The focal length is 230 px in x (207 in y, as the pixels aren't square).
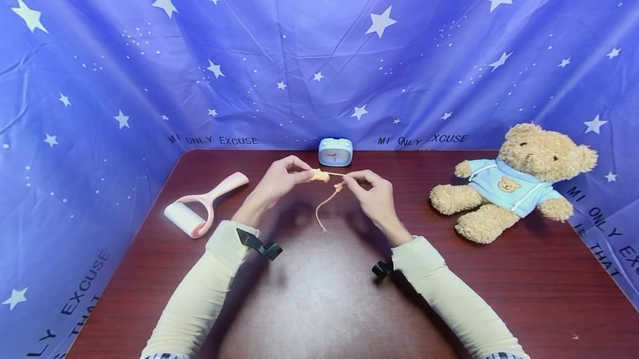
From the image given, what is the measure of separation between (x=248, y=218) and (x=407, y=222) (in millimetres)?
367

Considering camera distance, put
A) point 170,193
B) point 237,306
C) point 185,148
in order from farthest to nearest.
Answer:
point 185,148
point 170,193
point 237,306

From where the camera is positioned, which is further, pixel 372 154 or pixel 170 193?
pixel 372 154

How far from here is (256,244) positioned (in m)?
0.357

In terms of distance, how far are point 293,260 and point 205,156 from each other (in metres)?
0.467

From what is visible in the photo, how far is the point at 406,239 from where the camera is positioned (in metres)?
0.394

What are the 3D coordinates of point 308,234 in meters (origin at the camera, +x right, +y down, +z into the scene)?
(-0.017, 0.139, 0.530)

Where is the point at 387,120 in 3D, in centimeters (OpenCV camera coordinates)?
(18.9, -17.4, 61.8)

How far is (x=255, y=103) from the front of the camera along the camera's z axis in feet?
1.785

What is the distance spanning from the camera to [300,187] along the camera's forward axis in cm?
61.0

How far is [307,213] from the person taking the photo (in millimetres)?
559

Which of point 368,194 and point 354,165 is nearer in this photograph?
point 368,194

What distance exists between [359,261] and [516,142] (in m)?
0.435

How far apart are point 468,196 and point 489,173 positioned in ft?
0.243

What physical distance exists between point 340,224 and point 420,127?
0.370 m

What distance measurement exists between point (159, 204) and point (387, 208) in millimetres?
542

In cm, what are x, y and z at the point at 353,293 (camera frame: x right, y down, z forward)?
(7.2, 24.5, 45.0)

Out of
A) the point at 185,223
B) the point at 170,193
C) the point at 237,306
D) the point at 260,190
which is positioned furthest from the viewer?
the point at 170,193

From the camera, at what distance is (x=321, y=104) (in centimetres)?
53.3

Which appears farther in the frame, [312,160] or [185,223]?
[312,160]

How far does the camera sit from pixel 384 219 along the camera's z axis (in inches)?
16.03

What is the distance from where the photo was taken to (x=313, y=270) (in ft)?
1.567

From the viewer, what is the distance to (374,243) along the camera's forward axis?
0.521 meters
